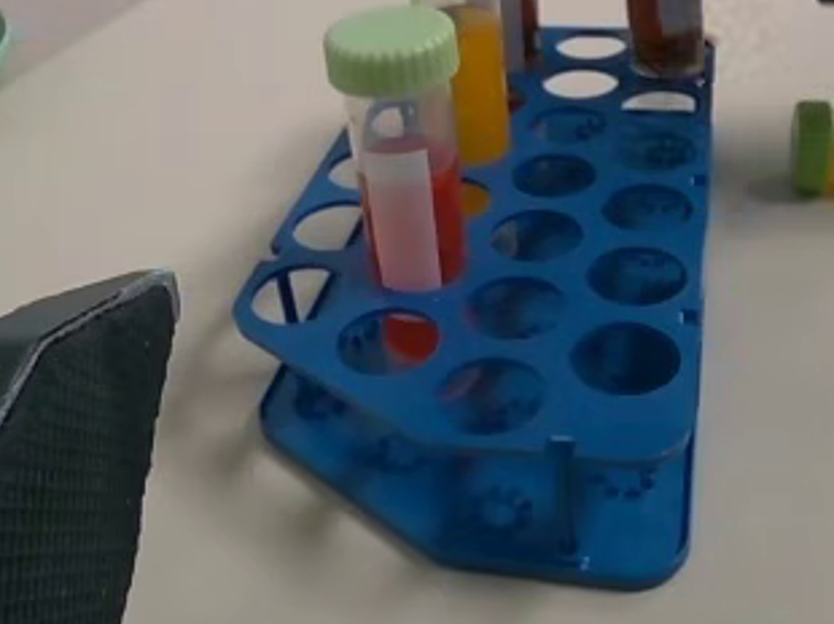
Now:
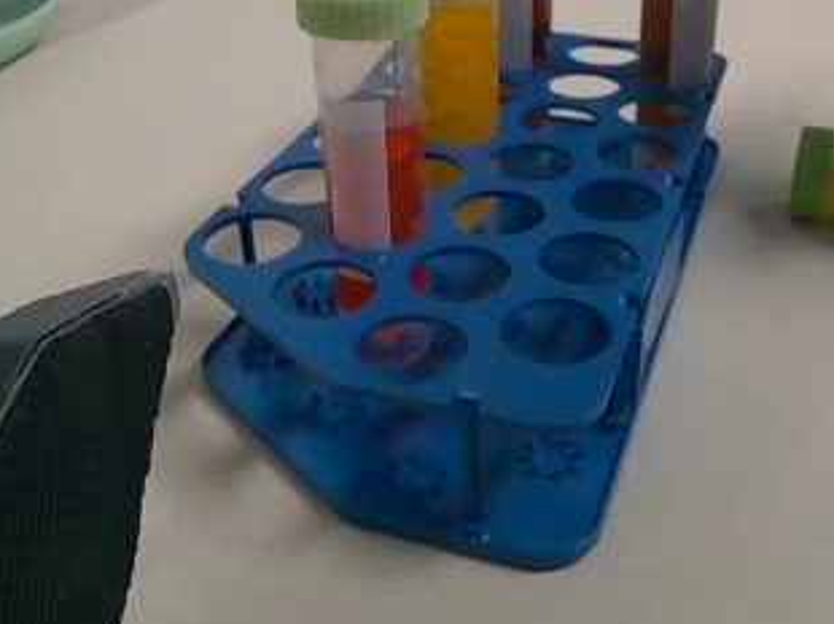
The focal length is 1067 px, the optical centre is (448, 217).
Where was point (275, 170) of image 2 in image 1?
[300, 215]
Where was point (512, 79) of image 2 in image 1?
[513, 86]
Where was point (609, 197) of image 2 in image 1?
[638, 205]
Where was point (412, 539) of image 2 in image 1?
[511, 576]
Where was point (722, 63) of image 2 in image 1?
[711, 46]
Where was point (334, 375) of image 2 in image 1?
[419, 433]
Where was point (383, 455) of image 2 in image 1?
[463, 494]
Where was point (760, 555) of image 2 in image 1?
out of view
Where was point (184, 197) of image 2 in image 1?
[191, 239]
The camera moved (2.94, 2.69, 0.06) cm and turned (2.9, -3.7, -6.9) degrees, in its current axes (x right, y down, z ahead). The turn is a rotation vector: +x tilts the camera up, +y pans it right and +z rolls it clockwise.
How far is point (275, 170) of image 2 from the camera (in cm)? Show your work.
In image 1: (300, 215)
Lens distortion: small
With the camera's turn undone = (300, 215) rotated by (-2.9, 3.7, 6.9) degrees = (368, 255)
Parallax in x = 368 - 275 = 93 px
Pixels from centre = 368 - 448 = -80 px
Depth = (focal length * move right - pixels from centre * move ahead) / parallax = (1067 * 2.94 - (-80) * 0.06) / 93 = (3136.98 - (-4.8)) / 93 = 3141.78 / 93 = 33.8 cm
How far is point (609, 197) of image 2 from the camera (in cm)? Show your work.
In image 1: (638, 205)
Lens distortion: small
With the camera's turn undone = (638, 205) rotated by (-2.9, 3.7, 6.9) degrees = (707, 287)
Parallax in x = 707 - 609 = 98 px
Pixels from centre = 707 - 448 = 259 px
Depth = (focal length * move right - pixels from centre * move ahead) / parallax = (1067 * 2.94 - 259 * 0.06) / 98 = (3136.98 - 15.54) / 98 = 3121.44 / 98 = 31.9 cm
